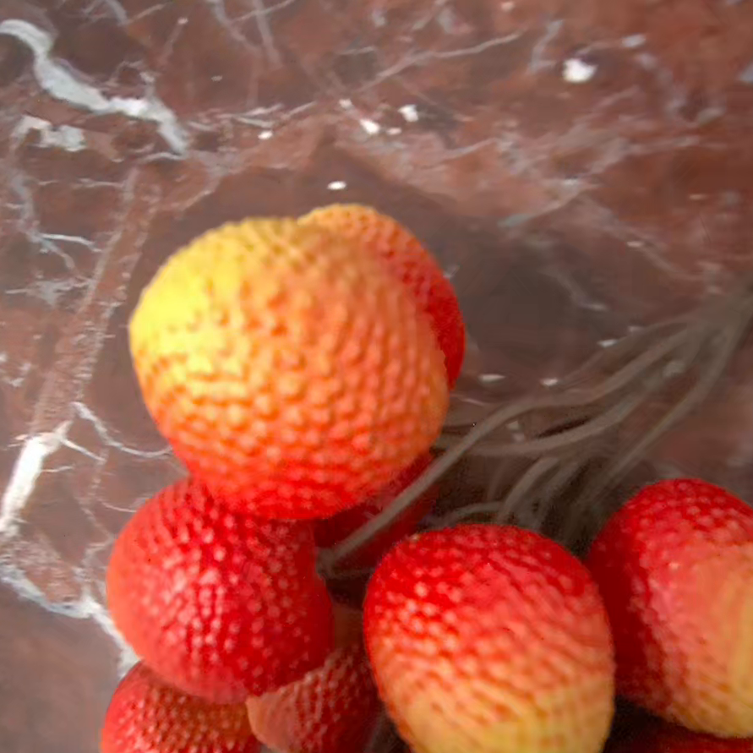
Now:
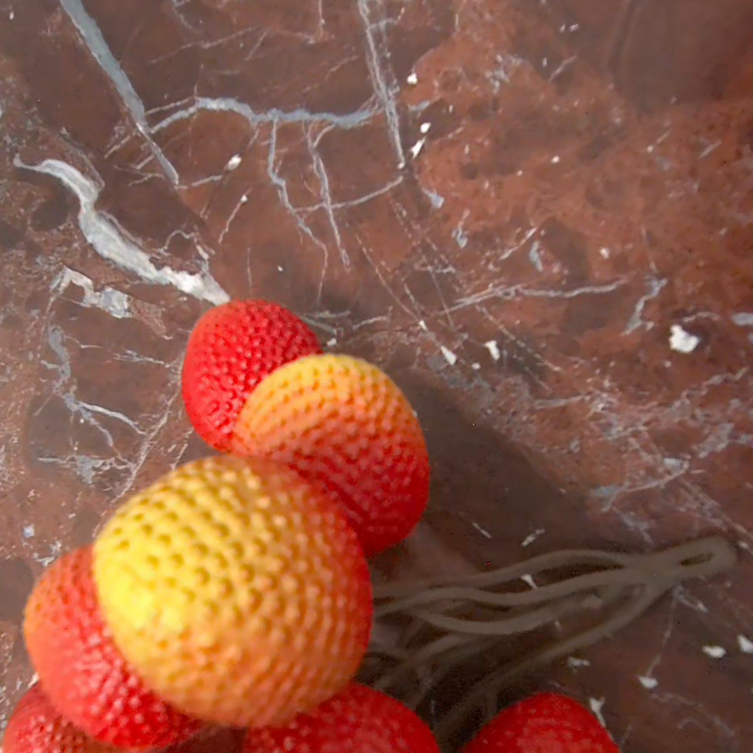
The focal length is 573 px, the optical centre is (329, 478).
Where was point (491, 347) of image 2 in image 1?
[407, 111]
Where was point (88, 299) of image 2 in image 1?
[46, 140]
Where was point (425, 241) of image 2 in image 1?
[347, 27]
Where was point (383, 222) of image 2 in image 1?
[308, 18]
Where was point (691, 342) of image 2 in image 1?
[586, 71]
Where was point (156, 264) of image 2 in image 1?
[106, 96]
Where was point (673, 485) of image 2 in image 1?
[572, 203]
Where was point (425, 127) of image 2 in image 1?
out of view
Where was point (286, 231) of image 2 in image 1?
[221, 43]
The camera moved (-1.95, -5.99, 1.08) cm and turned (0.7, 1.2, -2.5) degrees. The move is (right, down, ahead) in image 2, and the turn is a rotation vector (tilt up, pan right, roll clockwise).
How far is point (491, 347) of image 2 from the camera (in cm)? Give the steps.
Same point in image 1: (407, 111)
Lens distortion: small, but non-square pixels can throw off triangulation
Depth ~ 14.8 cm
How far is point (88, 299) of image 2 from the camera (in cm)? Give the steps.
Same point in image 1: (46, 140)
Lens distortion: small, but non-square pixels can throw off triangulation
Depth ~ 19.6 cm
